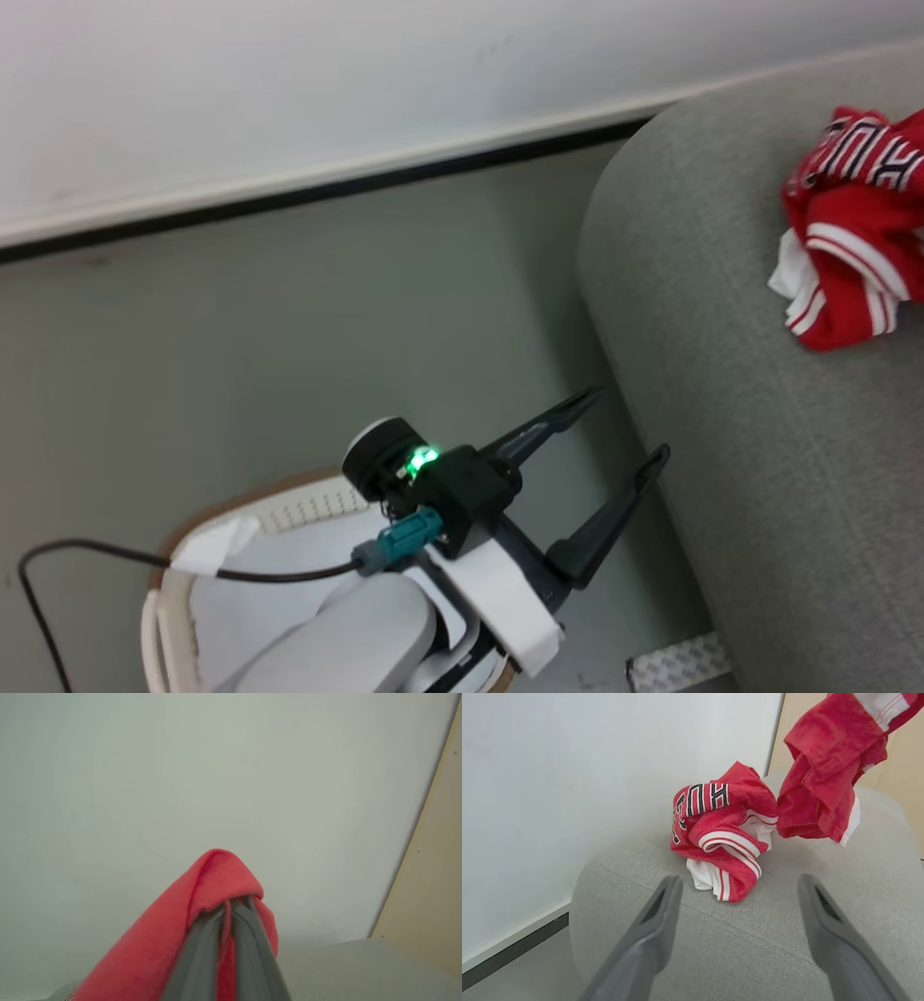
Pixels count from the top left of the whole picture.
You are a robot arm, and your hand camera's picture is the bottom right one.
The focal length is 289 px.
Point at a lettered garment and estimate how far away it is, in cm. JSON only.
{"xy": [720, 831], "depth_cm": 36.1}
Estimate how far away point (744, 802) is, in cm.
38.6
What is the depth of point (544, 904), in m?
0.650
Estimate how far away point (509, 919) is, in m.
0.583
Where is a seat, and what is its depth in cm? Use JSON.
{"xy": [766, 973], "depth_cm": 33.1}
